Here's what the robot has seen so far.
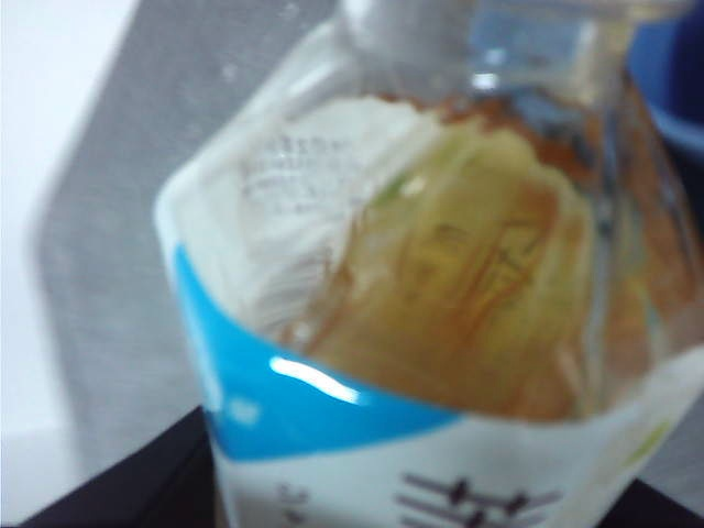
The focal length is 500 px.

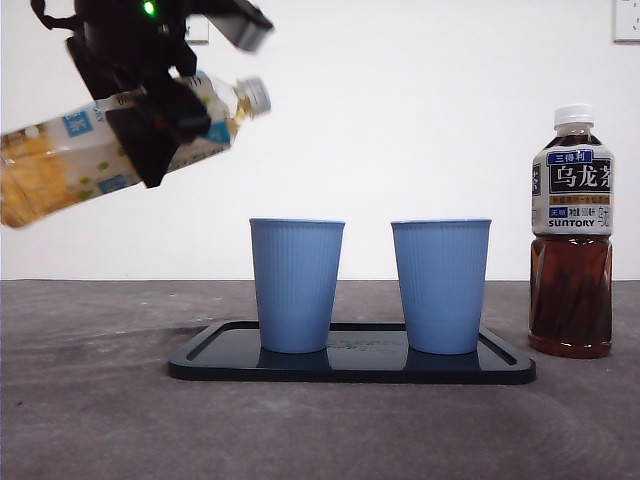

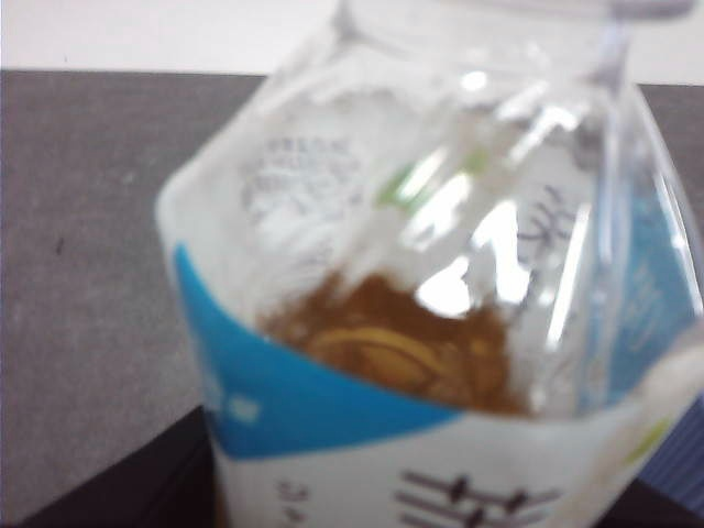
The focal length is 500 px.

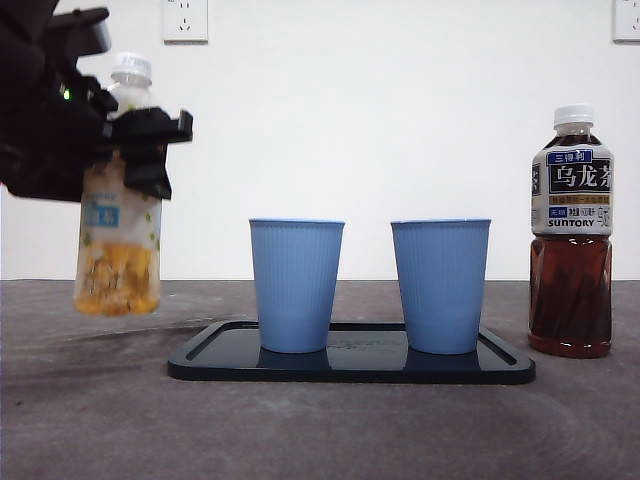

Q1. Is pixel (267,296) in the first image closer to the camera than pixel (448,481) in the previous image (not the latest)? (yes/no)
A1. No.

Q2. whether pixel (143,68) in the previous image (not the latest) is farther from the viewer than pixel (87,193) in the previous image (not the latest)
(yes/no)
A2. Yes.

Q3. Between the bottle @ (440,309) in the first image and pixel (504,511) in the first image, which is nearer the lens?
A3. Pixel (504,511) in the first image.

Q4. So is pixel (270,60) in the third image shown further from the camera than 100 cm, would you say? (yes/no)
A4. No.

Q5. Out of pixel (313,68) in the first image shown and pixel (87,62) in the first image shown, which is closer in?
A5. Pixel (313,68) in the first image shown.

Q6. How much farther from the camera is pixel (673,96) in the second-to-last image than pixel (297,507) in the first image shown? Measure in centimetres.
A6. 51 cm.

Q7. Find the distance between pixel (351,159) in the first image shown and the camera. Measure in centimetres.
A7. About 23 cm.

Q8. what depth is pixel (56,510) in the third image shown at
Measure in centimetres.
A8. About 7 cm.

